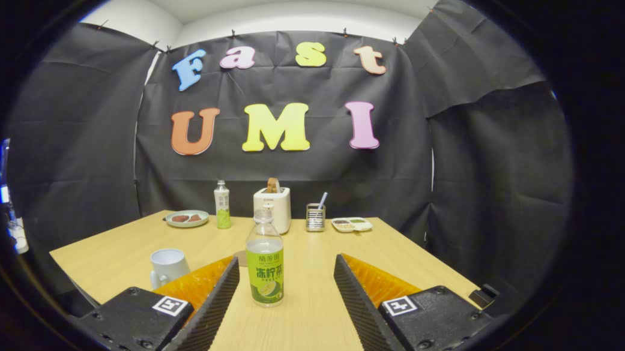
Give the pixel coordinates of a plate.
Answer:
(187, 218)

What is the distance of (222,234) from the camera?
619 mm

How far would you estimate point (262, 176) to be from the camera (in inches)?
36.89

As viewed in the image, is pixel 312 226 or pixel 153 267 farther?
pixel 312 226

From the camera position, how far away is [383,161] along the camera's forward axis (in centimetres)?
98.7

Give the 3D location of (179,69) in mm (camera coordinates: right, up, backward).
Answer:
(-850, 834, -859)

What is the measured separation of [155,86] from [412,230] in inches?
76.84

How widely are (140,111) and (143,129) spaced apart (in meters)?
0.170

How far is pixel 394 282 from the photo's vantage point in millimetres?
96

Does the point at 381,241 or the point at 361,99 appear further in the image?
the point at 361,99

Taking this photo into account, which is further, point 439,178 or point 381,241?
point 439,178

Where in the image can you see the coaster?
(240, 257)

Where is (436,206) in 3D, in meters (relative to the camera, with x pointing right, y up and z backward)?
(0.728, -0.193, -0.943)

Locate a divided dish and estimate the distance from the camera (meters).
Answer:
(352,224), 0.759 meters

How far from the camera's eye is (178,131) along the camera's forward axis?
2.866 ft

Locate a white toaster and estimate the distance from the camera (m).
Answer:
[277, 207], 0.668 m

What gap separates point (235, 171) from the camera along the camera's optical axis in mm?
920

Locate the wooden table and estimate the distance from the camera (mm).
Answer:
(308, 321), 224 mm

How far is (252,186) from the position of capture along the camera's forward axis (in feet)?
3.046

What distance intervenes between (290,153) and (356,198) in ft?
1.400

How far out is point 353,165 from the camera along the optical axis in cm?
97.6

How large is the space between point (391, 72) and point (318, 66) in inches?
18.48

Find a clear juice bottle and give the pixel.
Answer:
[265, 261]
